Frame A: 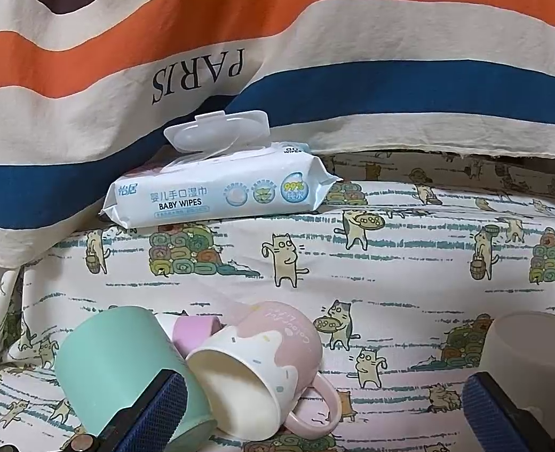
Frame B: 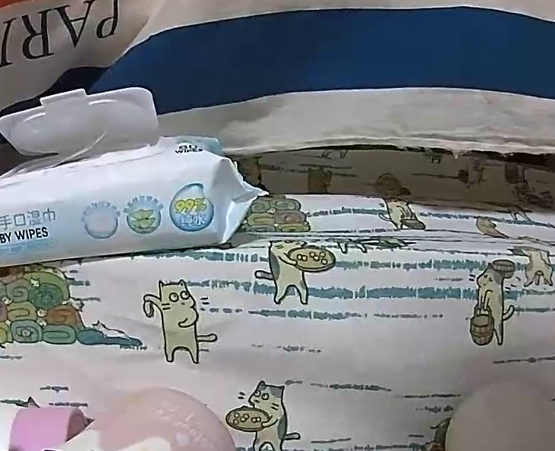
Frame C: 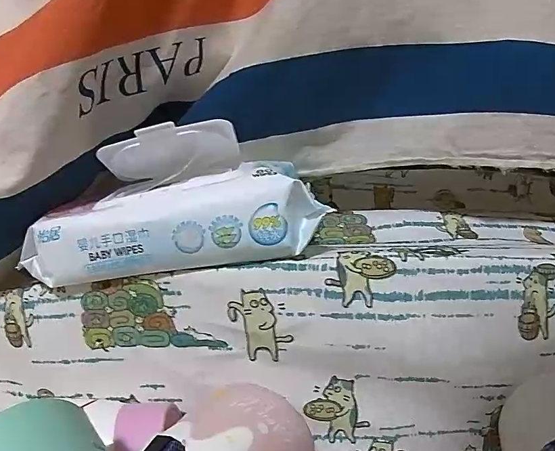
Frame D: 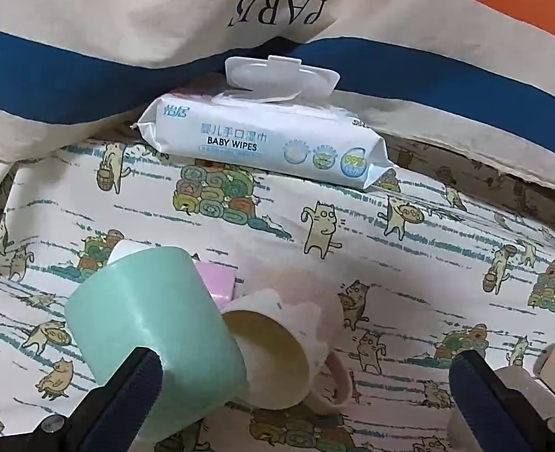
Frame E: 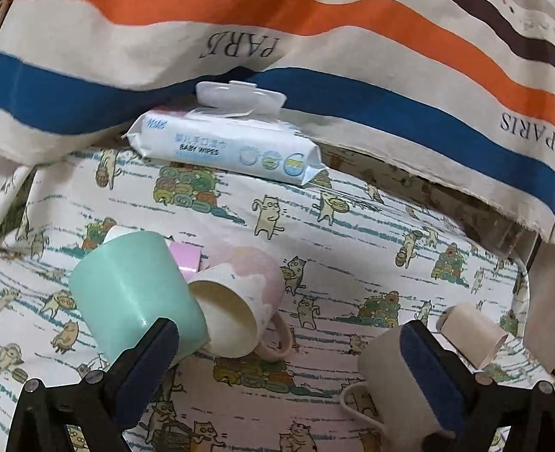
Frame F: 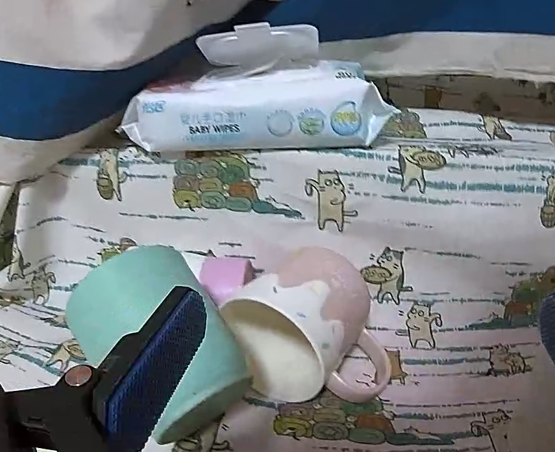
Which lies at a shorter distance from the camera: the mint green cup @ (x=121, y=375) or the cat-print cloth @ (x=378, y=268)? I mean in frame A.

mint green cup

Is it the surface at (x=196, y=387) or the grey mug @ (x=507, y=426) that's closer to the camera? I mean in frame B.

grey mug @ (x=507, y=426)

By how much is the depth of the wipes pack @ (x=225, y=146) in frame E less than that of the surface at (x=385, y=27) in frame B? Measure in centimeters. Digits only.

6.0

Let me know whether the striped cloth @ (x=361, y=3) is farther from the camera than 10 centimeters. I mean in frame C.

yes

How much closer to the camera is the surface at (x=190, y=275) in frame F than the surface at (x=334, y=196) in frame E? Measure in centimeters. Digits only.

7.4

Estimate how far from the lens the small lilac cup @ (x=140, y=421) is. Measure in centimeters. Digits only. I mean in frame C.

23.6

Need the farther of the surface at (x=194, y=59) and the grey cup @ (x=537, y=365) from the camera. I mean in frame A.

surface at (x=194, y=59)

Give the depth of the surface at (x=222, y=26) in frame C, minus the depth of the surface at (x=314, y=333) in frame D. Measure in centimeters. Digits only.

11.7

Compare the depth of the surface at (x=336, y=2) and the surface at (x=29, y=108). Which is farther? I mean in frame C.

surface at (x=336, y=2)

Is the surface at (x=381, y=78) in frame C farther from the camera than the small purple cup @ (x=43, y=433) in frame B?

yes

